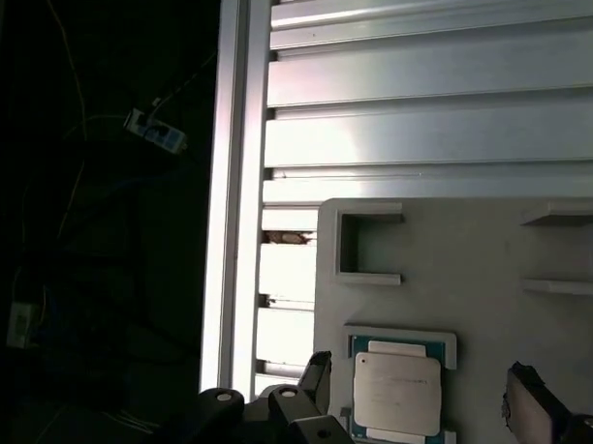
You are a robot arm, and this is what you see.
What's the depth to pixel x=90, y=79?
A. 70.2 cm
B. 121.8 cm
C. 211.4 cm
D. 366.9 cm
B. 121.8 cm

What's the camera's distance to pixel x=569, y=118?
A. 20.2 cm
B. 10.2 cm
A. 20.2 cm

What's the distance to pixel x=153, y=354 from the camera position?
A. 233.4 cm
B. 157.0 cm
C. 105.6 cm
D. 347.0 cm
C. 105.6 cm

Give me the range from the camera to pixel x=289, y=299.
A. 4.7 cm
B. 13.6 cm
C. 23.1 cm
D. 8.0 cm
C. 23.1 cm

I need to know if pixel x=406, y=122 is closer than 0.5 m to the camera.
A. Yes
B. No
A. Yes

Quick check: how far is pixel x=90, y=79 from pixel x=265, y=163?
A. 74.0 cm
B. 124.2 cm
B. 124.2 cm

